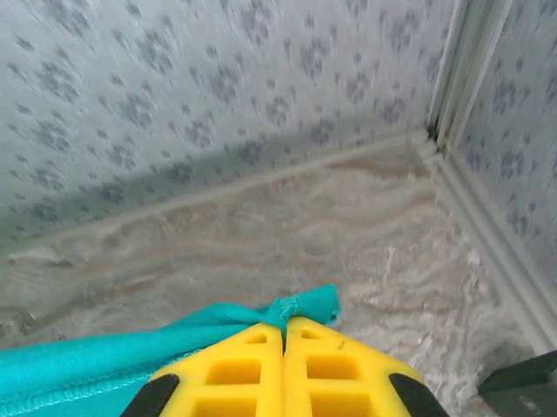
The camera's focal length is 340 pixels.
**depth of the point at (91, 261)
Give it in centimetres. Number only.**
51.9

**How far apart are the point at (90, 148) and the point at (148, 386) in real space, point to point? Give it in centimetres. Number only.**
47.6

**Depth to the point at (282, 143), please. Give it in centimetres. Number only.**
53.0

